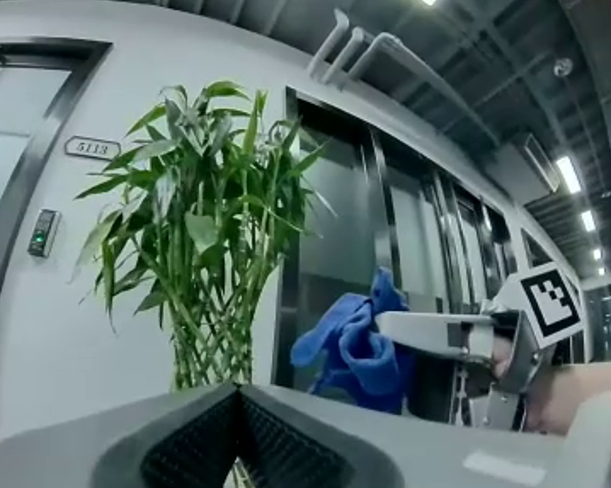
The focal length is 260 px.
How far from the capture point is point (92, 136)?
0.85m

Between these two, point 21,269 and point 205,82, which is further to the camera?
point 205,82

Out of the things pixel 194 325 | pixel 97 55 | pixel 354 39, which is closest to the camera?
pixel 194 325

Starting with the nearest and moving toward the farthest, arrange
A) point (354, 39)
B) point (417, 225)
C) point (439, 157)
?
1. point (354, 39)
2. point (417, 225)
3. point (439, 157)

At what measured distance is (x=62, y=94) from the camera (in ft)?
2.68

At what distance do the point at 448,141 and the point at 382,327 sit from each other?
3261 mm

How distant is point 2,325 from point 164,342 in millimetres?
621

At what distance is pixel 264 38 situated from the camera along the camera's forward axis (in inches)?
69.71

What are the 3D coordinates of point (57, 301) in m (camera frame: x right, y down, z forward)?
(-0.850, 0.198, 0.611)

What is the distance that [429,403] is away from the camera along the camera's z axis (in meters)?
0.23

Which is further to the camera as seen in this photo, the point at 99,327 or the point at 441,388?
the point at 99,327

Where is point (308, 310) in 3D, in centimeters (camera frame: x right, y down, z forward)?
(2.3, 31.8, 122.9)

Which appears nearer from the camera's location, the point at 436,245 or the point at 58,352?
the point at 58,352

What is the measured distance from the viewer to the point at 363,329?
8.44 inches

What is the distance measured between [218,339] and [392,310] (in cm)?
42.3

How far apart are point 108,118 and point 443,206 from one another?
2.44 metres

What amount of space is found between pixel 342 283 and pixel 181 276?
3.310ft

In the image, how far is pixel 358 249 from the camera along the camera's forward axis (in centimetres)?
155.0

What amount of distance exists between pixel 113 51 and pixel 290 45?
1.42 metres

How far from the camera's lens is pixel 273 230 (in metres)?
0.64

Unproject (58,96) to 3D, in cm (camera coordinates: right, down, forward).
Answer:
(-116.7, -79.7, 81.1)

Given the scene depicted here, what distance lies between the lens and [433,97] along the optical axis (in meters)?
2.43

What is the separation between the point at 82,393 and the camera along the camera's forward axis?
0.56 metres
